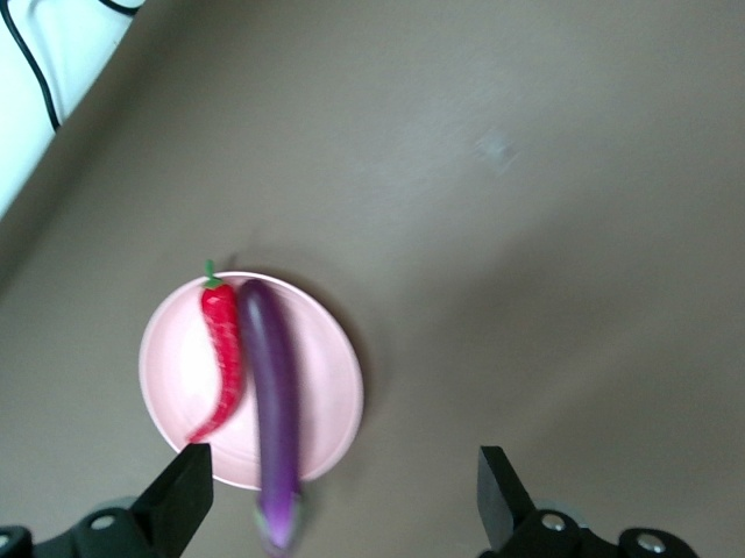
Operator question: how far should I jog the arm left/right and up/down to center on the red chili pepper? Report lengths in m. Left 0.115 meters / up 0.036 meters.
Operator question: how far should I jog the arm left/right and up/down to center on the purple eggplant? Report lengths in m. Left 0.077 meters / up 0.004 meters.
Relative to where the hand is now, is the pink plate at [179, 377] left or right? Left.
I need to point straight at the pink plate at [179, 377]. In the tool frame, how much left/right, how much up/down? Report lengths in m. Left 0.169 meters / down 0.044 meters.
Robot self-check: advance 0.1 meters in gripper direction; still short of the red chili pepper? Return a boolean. True
